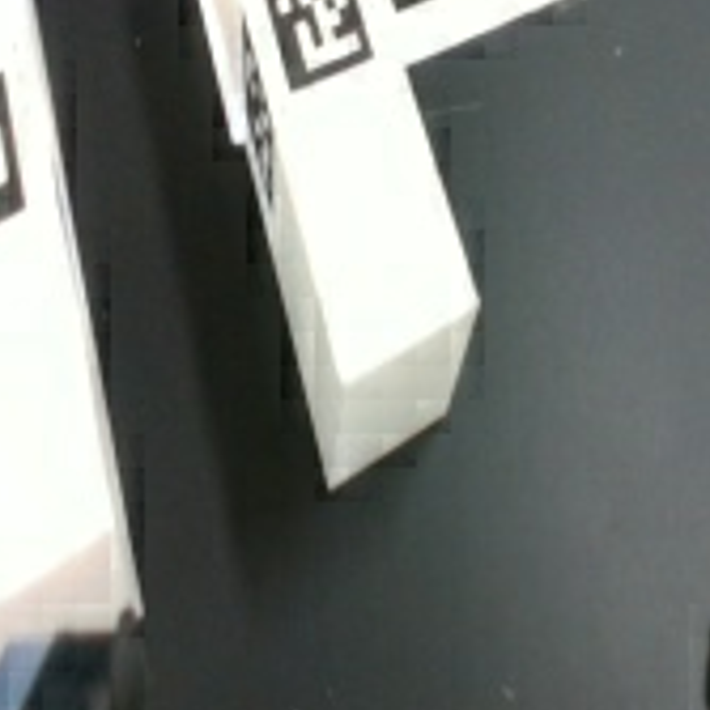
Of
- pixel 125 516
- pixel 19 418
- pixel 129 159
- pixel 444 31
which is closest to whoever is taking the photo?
pixel 19 418

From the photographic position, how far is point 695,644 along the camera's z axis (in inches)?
5.83

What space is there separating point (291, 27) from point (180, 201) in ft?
0.131

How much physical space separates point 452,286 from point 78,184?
0.303ft

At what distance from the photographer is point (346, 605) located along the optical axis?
0.470ft

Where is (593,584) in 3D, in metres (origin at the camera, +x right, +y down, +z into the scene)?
(0.054, 0.029, 0.150)

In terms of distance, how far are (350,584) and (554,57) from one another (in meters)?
0.107

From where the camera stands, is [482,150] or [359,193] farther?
[482,150]

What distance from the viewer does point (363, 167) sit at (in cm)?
13.7

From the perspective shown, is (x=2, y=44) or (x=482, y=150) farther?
(x=482, y=150)

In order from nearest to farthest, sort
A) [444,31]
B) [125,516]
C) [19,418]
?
[19,418], [125,516], [444,31]

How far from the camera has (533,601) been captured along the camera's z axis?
147mm

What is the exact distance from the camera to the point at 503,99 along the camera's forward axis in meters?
0.185

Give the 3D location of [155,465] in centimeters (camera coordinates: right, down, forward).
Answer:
(-4.3, 1.3, 14.7)

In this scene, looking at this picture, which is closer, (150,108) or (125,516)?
(125,516)

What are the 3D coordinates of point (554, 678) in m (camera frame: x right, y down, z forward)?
(0.043, 0.039, 0.143)

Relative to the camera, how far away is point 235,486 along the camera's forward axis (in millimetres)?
148

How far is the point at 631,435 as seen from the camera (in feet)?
0.527

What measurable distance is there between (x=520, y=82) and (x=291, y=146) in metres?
0.081

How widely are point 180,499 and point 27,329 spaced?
0.038m

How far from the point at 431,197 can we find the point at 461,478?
0.039 meters

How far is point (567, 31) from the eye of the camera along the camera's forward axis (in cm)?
19.4

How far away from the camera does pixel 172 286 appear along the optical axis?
159 mm
